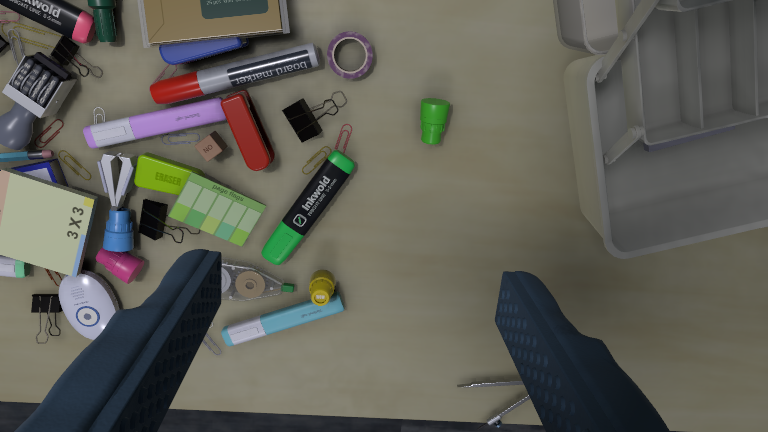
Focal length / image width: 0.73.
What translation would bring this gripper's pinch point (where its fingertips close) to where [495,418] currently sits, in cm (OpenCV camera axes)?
(12.1, 18.8, 41.8)

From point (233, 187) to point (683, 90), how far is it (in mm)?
364

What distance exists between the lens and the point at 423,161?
0.50 m

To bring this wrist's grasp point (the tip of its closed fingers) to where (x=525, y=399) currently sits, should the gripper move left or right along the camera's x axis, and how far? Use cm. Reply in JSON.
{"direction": "right", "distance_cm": 15.1}

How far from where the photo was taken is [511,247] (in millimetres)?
533

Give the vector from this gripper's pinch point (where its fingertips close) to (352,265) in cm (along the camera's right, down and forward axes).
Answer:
(-2.3, 2.6, 36.6)

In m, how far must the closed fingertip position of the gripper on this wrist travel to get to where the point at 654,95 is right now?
0.32

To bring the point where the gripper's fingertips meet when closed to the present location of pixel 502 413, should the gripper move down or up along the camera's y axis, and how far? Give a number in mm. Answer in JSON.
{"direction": "down", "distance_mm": 182}

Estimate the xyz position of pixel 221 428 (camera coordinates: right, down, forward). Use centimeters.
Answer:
(-42.2, 55.2, 147.3)

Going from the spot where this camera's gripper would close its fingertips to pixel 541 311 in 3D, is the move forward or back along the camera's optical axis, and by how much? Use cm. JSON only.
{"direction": "back", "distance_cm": 2.4}

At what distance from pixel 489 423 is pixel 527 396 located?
0.160 feet

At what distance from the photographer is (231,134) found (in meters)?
0.49

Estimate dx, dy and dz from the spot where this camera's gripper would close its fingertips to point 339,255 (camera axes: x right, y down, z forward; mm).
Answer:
(-35, 16, 362)

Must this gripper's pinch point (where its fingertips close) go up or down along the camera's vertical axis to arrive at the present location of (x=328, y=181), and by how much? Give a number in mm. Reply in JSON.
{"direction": "up", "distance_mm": 51}

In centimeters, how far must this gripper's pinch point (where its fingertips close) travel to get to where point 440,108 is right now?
32.2

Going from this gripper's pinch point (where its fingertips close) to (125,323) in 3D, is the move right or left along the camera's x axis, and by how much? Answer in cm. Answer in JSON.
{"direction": "left", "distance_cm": 4.8}

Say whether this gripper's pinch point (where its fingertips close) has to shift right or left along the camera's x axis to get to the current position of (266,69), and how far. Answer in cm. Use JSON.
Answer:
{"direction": "left", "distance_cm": 8.8}

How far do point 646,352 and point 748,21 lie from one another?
0.34 meters

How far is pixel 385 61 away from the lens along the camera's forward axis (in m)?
0.47

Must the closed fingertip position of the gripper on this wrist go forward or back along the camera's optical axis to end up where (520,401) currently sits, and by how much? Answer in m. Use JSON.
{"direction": "forward", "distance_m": 0.412}
